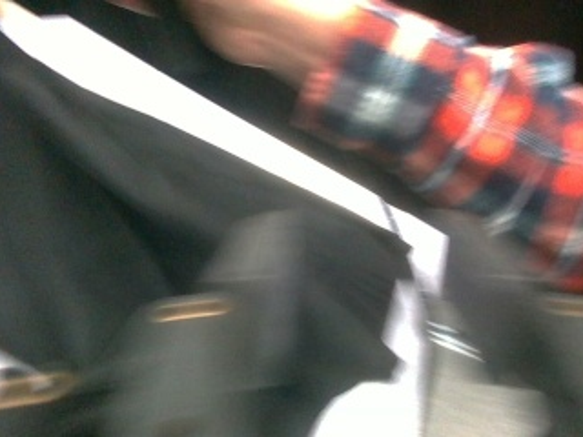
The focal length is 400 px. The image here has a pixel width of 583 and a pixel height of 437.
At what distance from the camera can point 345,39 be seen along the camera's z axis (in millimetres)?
212

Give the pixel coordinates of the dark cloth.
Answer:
(102,210)

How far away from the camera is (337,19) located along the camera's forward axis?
0.685 feet

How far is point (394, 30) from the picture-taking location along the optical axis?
210 mm

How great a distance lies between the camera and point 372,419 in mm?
239

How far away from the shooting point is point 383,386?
256 millimetres

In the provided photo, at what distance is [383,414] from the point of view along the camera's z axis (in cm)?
24.0

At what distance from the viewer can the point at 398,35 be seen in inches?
8.30
